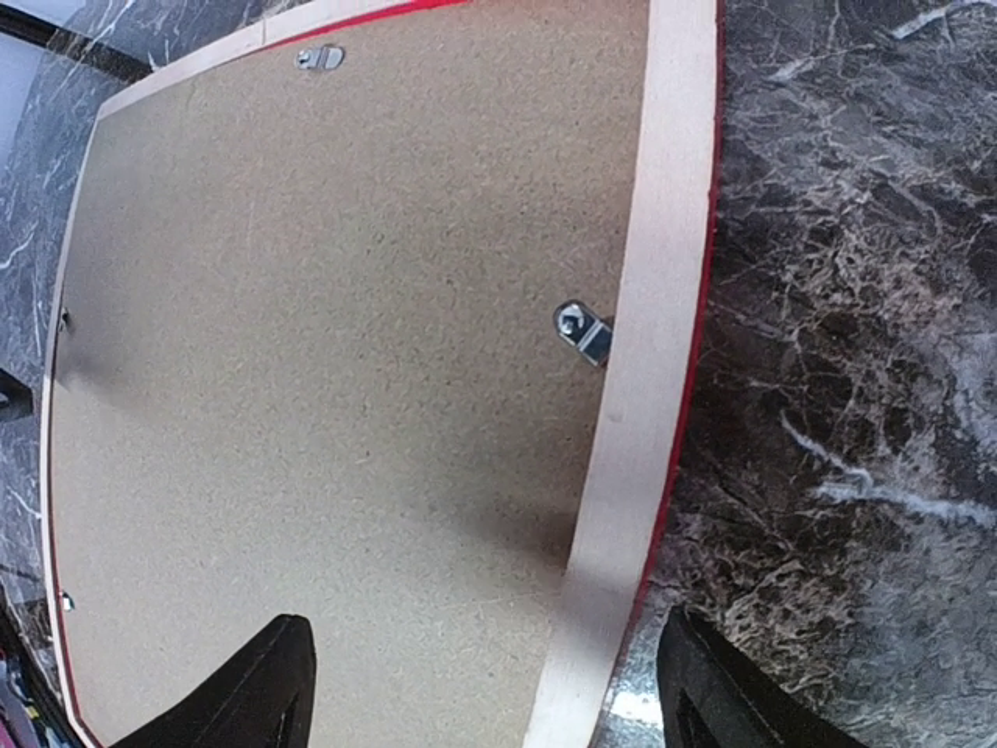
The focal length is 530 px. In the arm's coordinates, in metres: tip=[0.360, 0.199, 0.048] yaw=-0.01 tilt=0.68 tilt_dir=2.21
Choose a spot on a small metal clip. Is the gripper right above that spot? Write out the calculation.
Small metal clip: at (580, 328)
Going straight down, the gripper lands at: (532, 606)
Offset right in the image ~ 0.011 m
Offset up in the image ~ 0.064 m
Image right, in the arm's axes = (cos(yaw), sin(yaw)) = (cos(-0.01), sin(-0.01)) = (1.000, -0.010)
Image up, in the arm's axes = (-sin(yaw), cos(yaw)) = (0.010, 1.000)
Move = offset right * image right + offset up * image up = 0.011 * (1.000, -0.010) + 0.064 * (0.010, 1.000) = (0.012, 0.064) m
New position = tip + move = (0.360, 0.199) + (0.012, 0.064) = (0.372, 0.263) m
Length of the move = sqrt(0.012**2 + 0.064**2) = 0.065 m
Lined up (within 0.02 m)? 0.065 >= 0.02, so no
